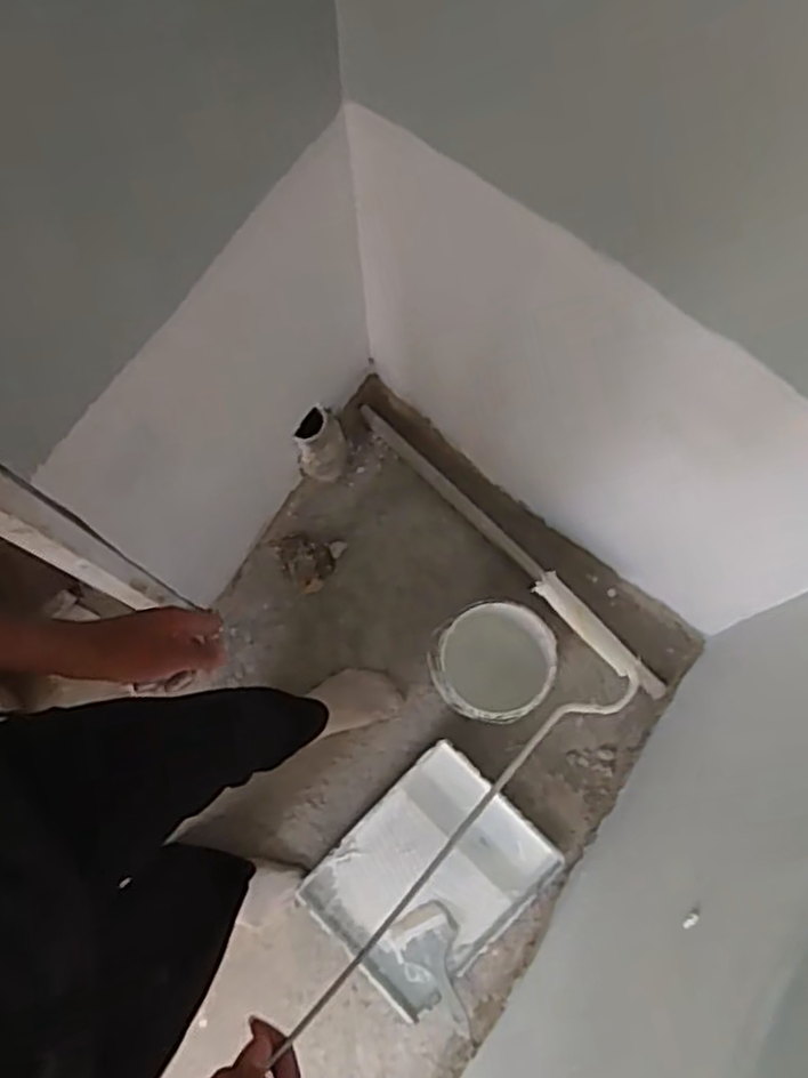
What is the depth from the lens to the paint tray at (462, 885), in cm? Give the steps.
Edge pixels: (516, 808), (362, 971)
Real size parallel to the image plane ~ 36.9 cm
Apparent size = sqrt((516 - 362)**2 + (971 - 808)**2) = 224 px
Focal length ~ 820 px
Depth = focal length * real size / apparent size = 820 * 36.9 / 224 = 135.1 cm
